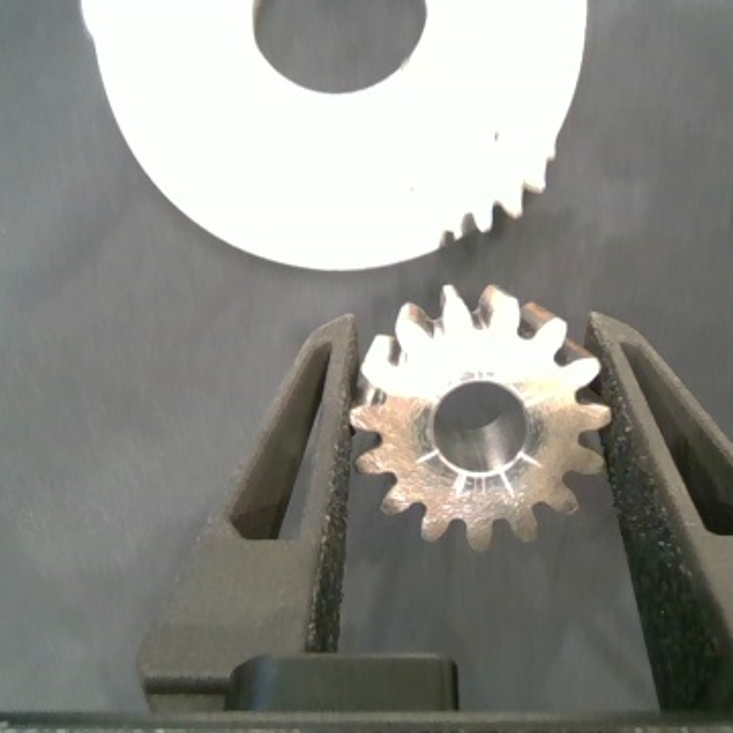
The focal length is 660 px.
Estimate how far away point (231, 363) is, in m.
0.203
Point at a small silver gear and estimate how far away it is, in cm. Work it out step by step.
Location: (491, 436)
Edges: (370, 350), (563, 475)
Size in the image = sqrt((563 - 370)^2 + (475 - 350)^2) = 230 px
Real size: about 3.6 cm
Distance = focal length * real size / size in the image = 660 * 3.6 / 230 = 10.3 cm
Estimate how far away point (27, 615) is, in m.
0.211
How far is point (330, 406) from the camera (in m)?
0.096
